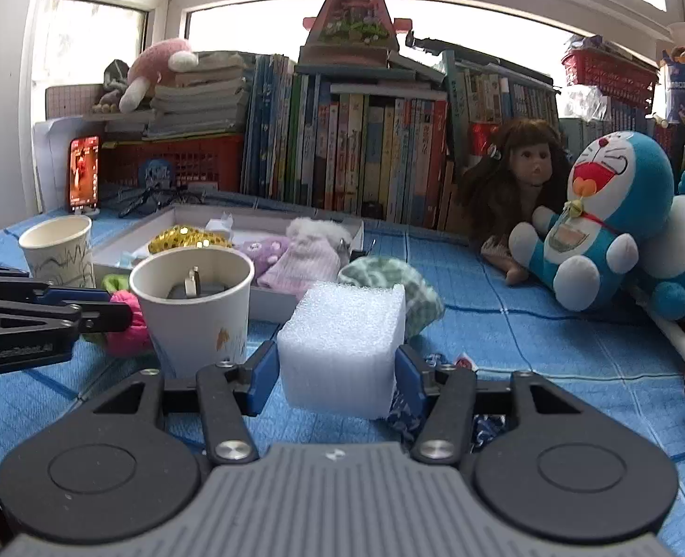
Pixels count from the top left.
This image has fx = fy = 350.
Question: Is the white foam block at [343, 342] farther from the camera than point [129, 90], or is it the other way around?
Answer: point [129, 90]

Question: Compute the norm of the vector from point [129, 90] to the white foam block at [343, 342]. I need it in inches. Roughly is fine.
Answer: approximately 27 inches

Question: Depth of point [283, 25] from the viewer (inches)? Roughly is fine.
Answer: approximately 27 inches

Question: closest to cam between point [475, 539] and point [522, 40]?
Answer: point [475, 539]

Question: How far away from the viewer does point [505, 254] sit (inches)? Roughly is fine.
Answer: approximately 18 inches

